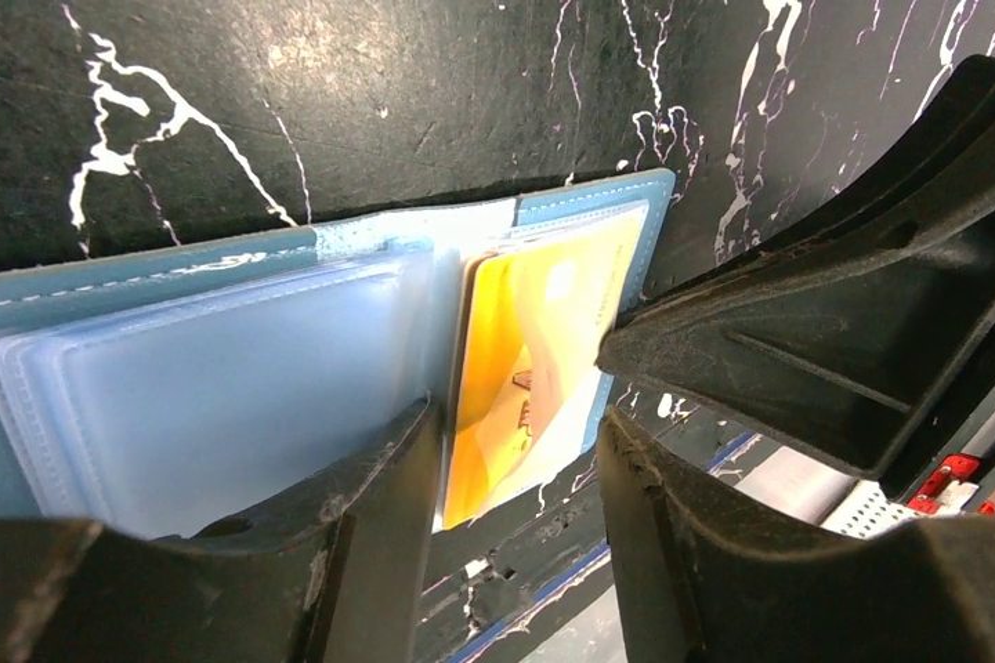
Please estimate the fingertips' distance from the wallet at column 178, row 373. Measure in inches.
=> 3.0
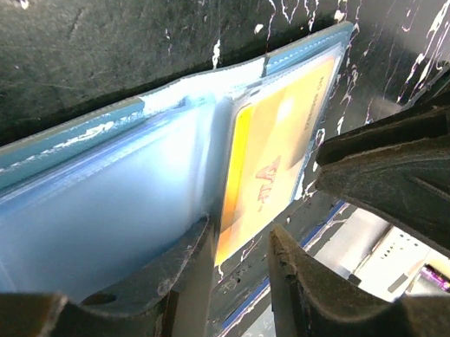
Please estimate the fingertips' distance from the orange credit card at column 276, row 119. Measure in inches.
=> 1.7
